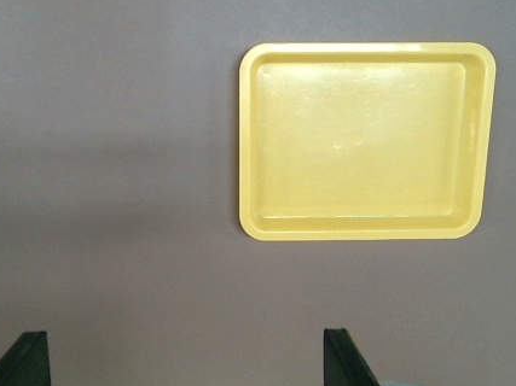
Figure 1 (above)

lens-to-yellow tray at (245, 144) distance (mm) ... 618
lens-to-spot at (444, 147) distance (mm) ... 673
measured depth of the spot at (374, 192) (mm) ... 679
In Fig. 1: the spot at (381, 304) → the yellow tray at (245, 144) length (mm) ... 321
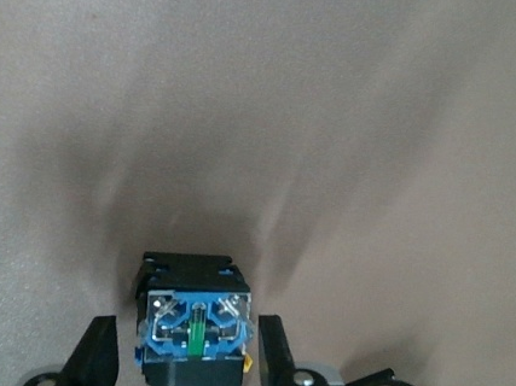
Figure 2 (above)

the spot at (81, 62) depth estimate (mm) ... 143
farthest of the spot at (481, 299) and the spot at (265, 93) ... spot at (481, 299)
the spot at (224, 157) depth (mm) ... 165
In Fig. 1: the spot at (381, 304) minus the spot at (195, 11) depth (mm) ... 125
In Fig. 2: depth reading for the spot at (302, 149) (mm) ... 172
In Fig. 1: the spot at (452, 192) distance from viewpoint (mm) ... 689
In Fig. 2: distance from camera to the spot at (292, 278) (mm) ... 186
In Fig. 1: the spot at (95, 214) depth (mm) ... 649
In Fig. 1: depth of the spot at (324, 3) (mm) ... 609
